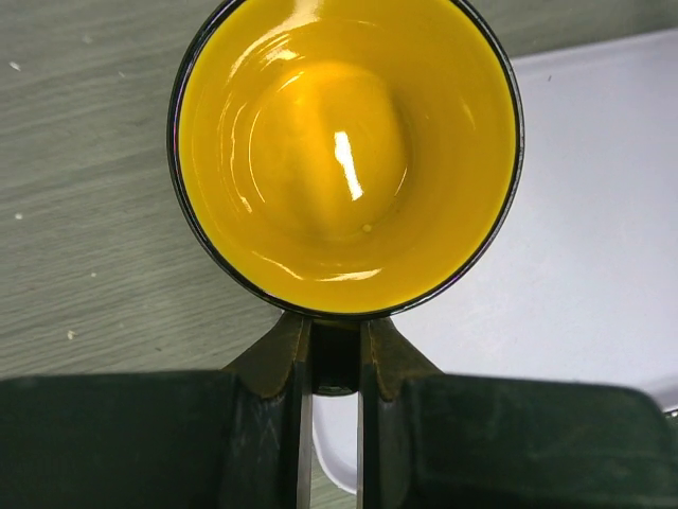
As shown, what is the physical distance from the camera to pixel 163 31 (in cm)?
20.8

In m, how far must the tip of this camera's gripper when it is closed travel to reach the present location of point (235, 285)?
0.093

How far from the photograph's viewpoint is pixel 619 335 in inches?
10.13

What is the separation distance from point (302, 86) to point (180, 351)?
6.41 inches

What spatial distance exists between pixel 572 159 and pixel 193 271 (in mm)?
226

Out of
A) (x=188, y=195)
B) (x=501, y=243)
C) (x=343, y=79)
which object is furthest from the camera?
(x=501, y=243)

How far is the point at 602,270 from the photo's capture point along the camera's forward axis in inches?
9.90

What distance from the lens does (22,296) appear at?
211 millimetres

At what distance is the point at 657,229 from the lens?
0.254 meters

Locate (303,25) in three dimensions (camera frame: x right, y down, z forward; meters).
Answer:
(-0.009, -0.060, 0.107)

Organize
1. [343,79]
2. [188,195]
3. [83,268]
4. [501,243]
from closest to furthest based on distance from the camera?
[188,195] → [343,79] → [83,268] → [501,243]

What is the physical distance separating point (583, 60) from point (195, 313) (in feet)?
0.859

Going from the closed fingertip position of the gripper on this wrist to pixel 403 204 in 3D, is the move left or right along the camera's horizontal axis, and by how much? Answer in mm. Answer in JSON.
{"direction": "right", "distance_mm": 23}

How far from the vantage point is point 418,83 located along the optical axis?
120 mm

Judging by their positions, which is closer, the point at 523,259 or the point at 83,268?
the point at 83,268

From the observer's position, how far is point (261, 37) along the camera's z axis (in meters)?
0.105

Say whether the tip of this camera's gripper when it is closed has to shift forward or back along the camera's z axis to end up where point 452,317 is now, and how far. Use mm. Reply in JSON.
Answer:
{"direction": "forward", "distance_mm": 92}

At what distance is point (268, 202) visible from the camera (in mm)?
128

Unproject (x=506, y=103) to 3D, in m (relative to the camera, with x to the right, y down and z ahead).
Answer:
(0.042, -0.038, 0.103)

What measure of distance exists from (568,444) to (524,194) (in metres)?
0.233

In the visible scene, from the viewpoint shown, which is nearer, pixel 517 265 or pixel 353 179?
pixel 353 179

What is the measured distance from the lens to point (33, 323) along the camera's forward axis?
0.699ft

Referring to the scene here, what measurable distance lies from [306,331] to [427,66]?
0.079 m

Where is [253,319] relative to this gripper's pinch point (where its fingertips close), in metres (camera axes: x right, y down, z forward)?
(-0.045, 0.018, 0.079)

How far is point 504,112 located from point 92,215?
0.201 m

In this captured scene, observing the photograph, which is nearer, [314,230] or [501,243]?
[314,230]

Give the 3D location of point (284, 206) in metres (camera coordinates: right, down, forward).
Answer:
(-0.017, -0.016, 0.129)
